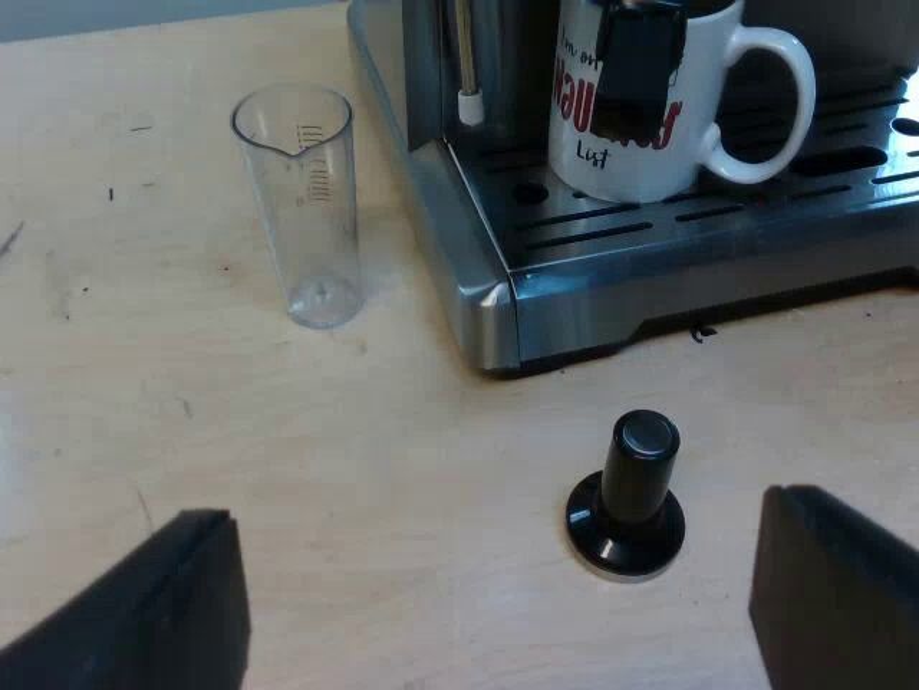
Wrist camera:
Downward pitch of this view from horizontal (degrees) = 47
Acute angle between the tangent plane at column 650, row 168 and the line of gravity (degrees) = 2
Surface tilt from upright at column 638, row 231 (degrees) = 89
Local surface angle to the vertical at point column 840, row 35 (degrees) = 2
